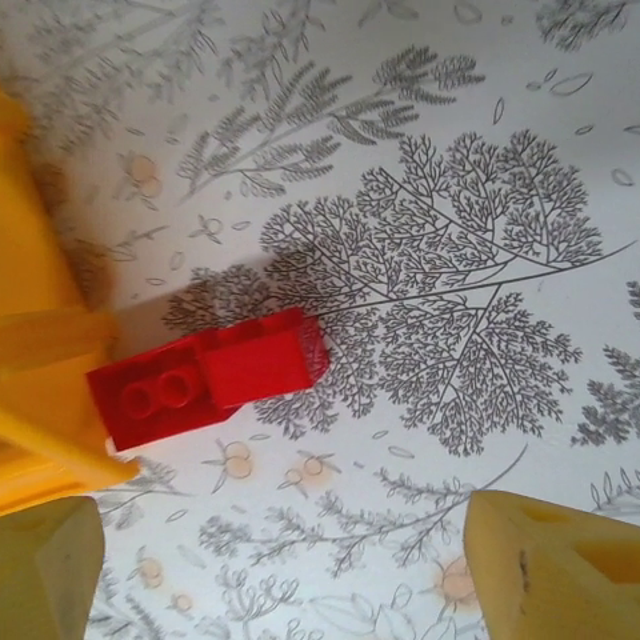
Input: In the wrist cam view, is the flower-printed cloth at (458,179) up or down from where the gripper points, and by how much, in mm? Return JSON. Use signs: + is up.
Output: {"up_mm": 42}
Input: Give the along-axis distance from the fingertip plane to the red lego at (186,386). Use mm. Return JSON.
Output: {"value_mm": 88}
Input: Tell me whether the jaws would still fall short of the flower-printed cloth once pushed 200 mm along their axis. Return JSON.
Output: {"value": false}
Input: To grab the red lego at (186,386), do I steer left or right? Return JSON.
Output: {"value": "left"}
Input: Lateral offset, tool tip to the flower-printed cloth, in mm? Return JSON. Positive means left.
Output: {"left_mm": -58}
